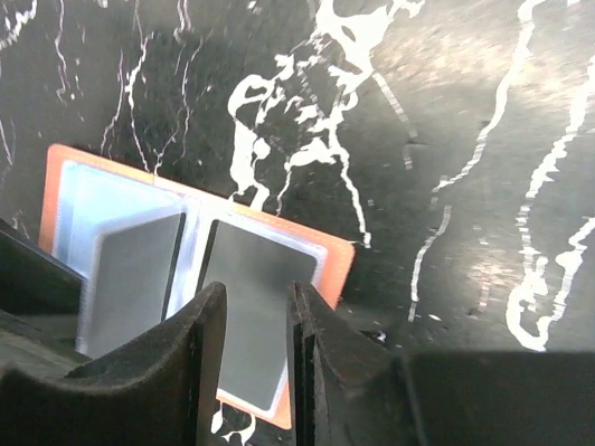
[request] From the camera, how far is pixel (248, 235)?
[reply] 20.1 centimeters.
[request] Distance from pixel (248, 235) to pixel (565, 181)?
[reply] 13.0 centimeters.
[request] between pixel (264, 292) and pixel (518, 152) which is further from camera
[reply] Pixel (264, 292).
